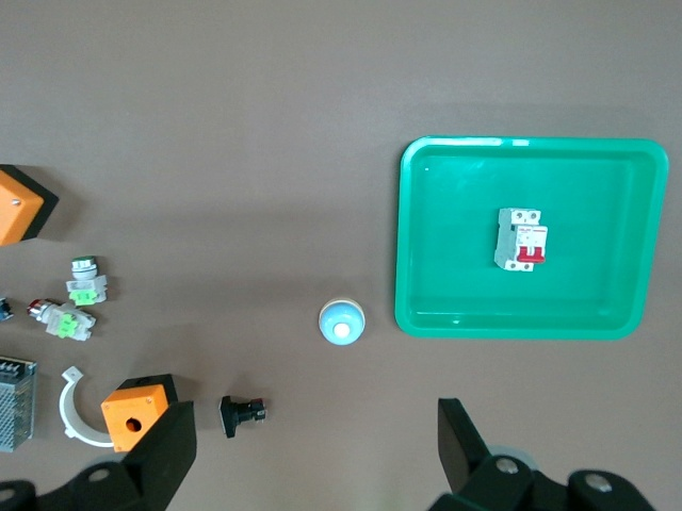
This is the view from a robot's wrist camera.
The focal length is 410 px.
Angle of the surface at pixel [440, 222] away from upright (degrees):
90°
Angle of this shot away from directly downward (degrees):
12°
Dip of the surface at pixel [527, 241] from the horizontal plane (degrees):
16°
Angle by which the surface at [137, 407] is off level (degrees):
3°
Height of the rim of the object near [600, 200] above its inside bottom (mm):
25 millimetres
